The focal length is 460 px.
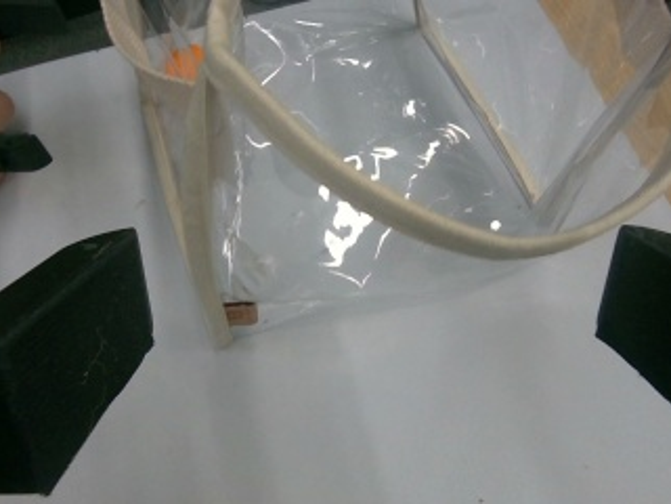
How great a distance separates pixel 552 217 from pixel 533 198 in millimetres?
19

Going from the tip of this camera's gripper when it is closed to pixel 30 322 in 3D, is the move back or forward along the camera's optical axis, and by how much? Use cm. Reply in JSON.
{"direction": "back", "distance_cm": 5.4}

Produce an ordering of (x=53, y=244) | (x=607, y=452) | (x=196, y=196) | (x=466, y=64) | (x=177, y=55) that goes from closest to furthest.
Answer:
1. (x=196, y=196)
2. (x=607, y=452)
3. (x=53, y=244)
4. (x=177, y=55)
5. (x=466, y=64)

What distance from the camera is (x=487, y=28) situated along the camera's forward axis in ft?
1.254

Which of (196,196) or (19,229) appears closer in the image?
(196,196)

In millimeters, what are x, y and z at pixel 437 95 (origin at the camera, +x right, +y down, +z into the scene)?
(80, -123, 358)

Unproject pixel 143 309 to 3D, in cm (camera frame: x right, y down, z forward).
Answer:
(-3.6, 1.1, 8.6)

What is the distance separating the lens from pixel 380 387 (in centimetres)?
28.4

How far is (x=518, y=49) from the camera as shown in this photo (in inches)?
14.70

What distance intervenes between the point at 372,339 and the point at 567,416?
0.128 meters

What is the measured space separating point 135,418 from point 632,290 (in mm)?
280

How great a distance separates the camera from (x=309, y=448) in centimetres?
27.2

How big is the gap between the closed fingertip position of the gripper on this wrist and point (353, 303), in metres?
0.192

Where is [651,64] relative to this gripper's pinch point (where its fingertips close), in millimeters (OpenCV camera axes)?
(115, -81, 66)

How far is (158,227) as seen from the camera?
32.2cm

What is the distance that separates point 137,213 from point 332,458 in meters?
0.213

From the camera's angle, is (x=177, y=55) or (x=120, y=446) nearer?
(x=120, y=446)

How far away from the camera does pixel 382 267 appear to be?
1.018ft

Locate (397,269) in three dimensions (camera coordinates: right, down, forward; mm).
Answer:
(42, 12, 310)

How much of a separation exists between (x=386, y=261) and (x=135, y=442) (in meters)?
0.193

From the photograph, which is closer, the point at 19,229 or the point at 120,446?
the point at 120,446

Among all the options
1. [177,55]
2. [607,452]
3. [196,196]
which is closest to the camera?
[196,196]

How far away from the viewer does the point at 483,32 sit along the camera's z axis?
0.380m

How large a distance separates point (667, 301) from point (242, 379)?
0.823ft

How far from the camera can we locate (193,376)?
287 millimetres

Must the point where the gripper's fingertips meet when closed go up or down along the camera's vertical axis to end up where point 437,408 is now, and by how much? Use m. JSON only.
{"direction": "down", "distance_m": 0.090}

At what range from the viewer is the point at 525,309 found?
300 mm
